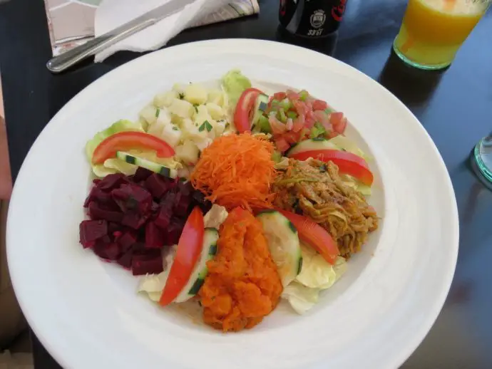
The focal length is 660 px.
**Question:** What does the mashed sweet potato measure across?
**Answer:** approx. 4.8 cm

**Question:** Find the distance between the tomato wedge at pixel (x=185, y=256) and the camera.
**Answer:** approx. 45.0 cm

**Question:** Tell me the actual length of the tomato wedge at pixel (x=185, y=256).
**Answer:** approx. 7.0 cm

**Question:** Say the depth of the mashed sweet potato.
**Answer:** approx. 43.9 cm

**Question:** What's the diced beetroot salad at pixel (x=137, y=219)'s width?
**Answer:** approx. 7.4 cm

